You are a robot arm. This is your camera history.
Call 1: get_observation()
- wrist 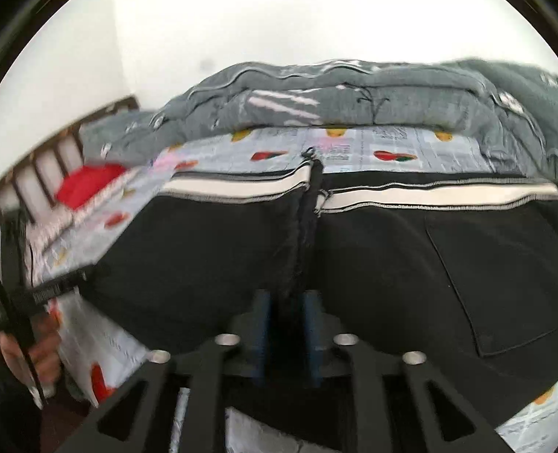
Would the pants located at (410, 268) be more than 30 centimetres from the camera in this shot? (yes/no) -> no
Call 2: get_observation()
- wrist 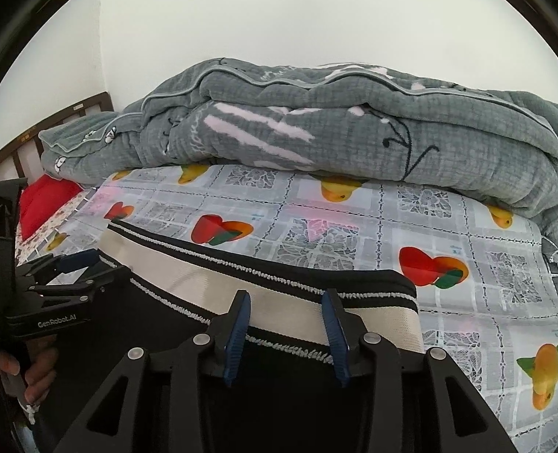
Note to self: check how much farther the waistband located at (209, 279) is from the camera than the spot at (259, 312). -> approx. 2.2 centimetres
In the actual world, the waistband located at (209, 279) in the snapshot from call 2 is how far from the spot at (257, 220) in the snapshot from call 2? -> approx. 13.5 centimetres
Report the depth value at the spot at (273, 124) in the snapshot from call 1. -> approx. 51.1 centimetres
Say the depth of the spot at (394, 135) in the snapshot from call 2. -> approx. 22.0 centimetres
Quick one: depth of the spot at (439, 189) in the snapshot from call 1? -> approx. 21.5 centimetres
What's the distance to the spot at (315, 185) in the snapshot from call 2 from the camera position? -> approx. 29.4 centimetres
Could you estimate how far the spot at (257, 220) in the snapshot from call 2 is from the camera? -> approx. 27.1 centimetres
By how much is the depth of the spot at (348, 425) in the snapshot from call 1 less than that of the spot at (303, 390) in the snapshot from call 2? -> 4.7 centimetres
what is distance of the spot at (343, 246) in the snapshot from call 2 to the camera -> approx. 22.5 centimetres
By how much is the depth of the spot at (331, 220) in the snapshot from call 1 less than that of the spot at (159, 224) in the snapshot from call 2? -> 7.5 centimetres
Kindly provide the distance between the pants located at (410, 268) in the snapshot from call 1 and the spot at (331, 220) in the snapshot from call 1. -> approx. 9.2 centimetres
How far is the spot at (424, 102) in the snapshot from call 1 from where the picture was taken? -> approx. 33.9 centimetres
